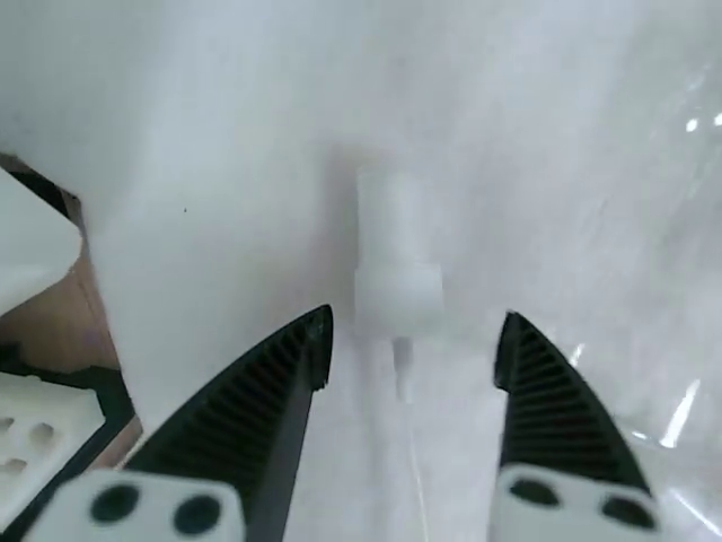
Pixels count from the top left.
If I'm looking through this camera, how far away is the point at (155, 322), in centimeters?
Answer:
13.8 centimeters
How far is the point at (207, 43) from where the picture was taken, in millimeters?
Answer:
141 millimeters
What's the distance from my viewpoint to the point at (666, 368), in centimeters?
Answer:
14.8 centimeters
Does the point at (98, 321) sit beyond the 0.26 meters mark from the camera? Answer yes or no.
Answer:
no
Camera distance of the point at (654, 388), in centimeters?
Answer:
14.8 centimeters
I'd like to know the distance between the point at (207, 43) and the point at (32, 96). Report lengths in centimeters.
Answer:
4.9 centimeters
